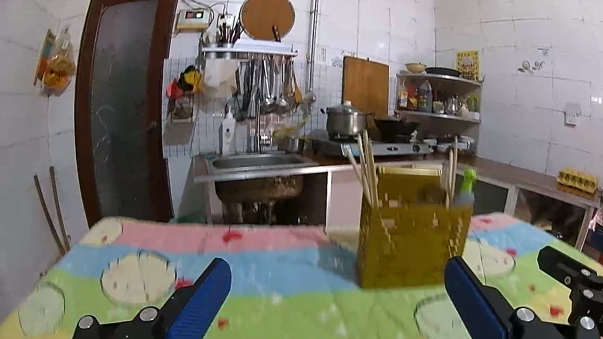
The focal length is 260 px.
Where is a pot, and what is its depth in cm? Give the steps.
Position in the image: (346, 120)
Opposite edges: (325, 121), (367, 120)
Apparent size = √((367 − 325)² + (121 − 120)²) = 42 px
Physical size ≈ 24.0 cm
Distance = focal length × physical size / apparent size = 260 × 24.0 / 42 = 148.6 cm
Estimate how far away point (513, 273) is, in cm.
35.6
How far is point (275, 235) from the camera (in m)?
0.478
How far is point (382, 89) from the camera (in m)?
1.957
